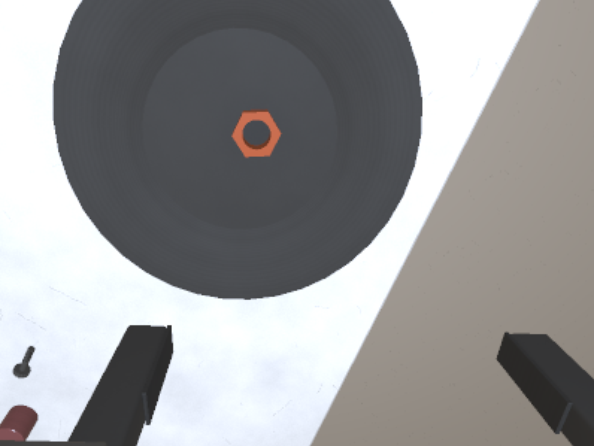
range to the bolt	25.4 cm.
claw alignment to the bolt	Left: 16.4 cm, down: 9.2 cm.
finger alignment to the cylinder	Left: 17.3 cm, down: 13.1 cm.
